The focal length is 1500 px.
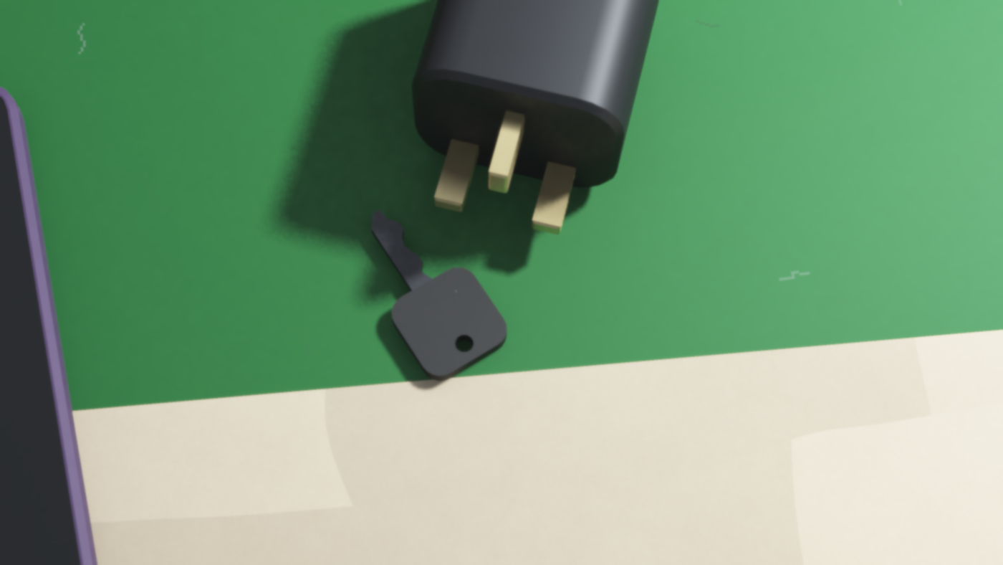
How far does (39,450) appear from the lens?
0.31 meters

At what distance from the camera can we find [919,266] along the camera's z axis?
0.34 m

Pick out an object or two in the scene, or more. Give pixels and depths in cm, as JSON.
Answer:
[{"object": "key", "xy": [439, 310], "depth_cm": 32.6}]

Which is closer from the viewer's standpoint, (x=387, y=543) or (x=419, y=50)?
(x=387, y=543)

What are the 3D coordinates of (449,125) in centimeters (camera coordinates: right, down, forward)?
(-1.1, -3.4, 32.7)

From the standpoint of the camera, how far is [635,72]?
1.035 ft

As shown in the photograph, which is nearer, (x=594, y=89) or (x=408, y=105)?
(x=594, y=89)

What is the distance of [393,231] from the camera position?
1.093 ft

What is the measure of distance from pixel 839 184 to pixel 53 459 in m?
0.18

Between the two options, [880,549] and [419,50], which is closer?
[880,549]

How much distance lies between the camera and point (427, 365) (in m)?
0.32

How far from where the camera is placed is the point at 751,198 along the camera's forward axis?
1.120 ft

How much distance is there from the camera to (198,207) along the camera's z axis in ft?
1.11

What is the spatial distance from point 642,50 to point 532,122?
28 mm

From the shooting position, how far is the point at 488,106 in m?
0.32

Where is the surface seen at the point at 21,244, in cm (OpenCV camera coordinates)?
(-10.4, -0.8, 32.5)

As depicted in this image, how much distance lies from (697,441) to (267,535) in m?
0.09

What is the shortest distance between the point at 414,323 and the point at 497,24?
6.6 cm
